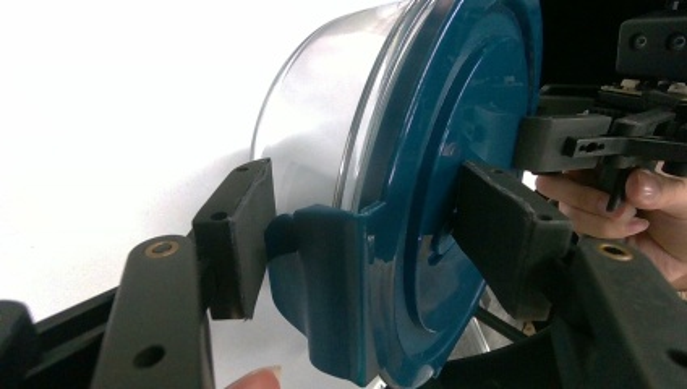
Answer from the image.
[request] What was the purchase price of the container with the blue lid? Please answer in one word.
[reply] Unknown
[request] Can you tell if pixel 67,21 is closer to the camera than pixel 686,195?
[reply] Yes.
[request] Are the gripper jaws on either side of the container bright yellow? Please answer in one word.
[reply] No
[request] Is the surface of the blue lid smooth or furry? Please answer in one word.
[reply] Smooth
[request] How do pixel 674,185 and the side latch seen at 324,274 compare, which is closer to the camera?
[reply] When pixel 674,185 and the side latch seen at 324,274 are compared by distance to the camera, the closer is the side latch seen at 324,274.
